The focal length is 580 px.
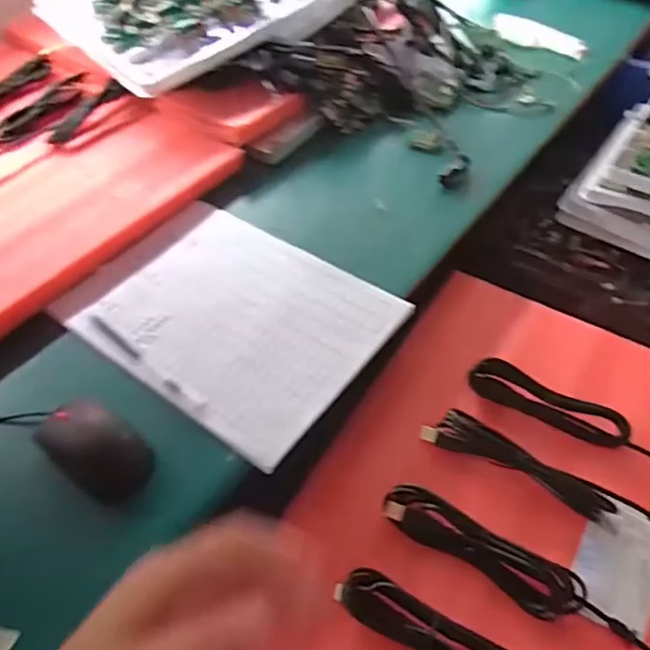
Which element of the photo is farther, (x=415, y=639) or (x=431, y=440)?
(x=431, y=440)

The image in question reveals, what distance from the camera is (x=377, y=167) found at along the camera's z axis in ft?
2.314

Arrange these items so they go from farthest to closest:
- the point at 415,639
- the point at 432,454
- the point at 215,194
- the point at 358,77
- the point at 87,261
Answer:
the point at 358,77
the point at 215,194
the point at 87,261
the point at 432,454
the point at 415,639

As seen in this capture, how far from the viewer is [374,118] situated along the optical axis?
755 millimetres

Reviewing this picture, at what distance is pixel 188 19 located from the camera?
716 mm

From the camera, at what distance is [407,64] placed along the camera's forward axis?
0.772 metres

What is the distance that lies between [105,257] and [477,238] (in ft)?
1.542

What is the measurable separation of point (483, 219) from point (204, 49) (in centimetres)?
41.2

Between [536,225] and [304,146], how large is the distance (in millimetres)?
321

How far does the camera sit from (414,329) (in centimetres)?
59.9

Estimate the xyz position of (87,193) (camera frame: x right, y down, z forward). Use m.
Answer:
(-0.267, -0.147, 0.649)

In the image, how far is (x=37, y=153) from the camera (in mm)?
676

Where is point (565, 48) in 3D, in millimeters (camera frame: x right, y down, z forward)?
(351, -405, 844)

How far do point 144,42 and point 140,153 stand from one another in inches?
5.47

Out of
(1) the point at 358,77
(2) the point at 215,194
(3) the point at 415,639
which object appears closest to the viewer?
(3) the point at 415,639

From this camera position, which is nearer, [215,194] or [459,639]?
[459,639]

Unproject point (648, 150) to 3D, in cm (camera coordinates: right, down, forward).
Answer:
(36.9, -19.8, 65.8)

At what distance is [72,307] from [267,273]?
0.191m

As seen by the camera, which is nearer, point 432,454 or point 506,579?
point 506,579

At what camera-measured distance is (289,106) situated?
70.2 centimetres

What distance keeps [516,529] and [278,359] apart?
244mm

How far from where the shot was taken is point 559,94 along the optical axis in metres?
0.781

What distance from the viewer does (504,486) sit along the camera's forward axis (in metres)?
0.491
